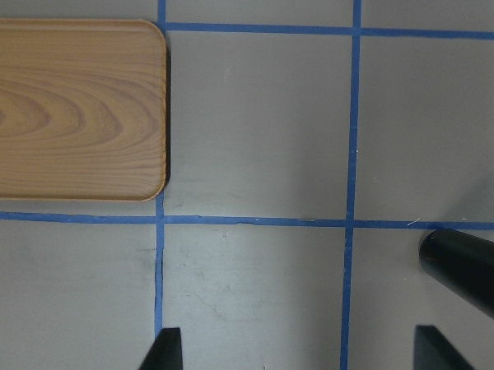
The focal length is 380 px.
**Question:** From the wrist camera, does the bottle show up left or right of the gripper?
**Answer:** right

**Question:** As the gripper's camera sees it, which way, up or down, to aim at the tray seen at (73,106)?
**Answer:** up

**Question:** What direction, left or right, puts the gripper in line with the tray?
**Answer:** left

